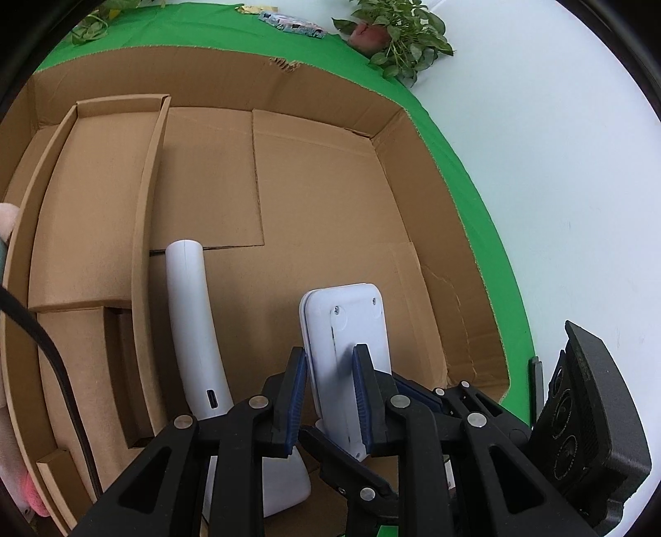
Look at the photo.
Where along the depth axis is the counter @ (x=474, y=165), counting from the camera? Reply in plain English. The depth of the counter @ (x=474, y=165) is 55.8 cm.
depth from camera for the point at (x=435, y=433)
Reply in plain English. From the lens, the point at (x=435, y=433) is about 6.1 cm away.
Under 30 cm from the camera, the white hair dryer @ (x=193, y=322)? Yes
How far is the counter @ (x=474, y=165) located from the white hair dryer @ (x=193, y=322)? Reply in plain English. The actual distance between the counter @ (x=474, y=165) and the white hair dryer @ (x=193, y=322) is close to 73.3 cm.
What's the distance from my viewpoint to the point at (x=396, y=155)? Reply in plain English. From where the picture was taken, the point at (x=396, y=155) is about 27.6 cm away.
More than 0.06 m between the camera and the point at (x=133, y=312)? Yes
